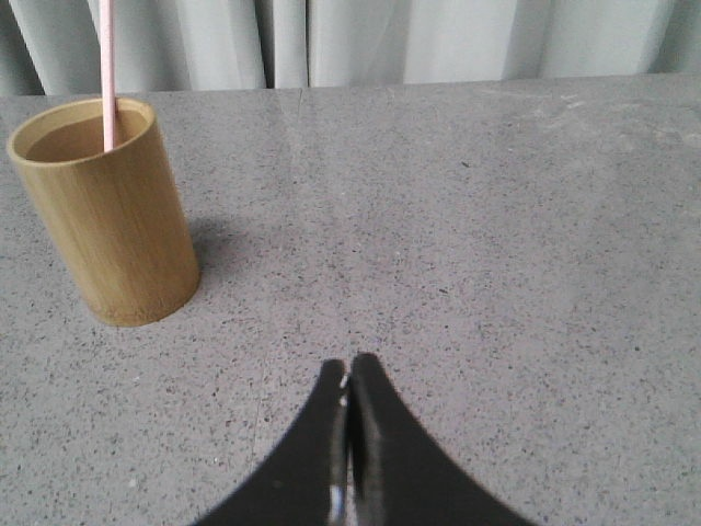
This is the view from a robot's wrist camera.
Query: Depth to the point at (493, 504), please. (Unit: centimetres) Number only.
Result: 6.3
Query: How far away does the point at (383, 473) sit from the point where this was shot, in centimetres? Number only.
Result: 7.1
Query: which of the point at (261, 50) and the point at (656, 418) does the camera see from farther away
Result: point at (261, 50)
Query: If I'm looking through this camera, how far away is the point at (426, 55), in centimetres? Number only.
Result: 66.8
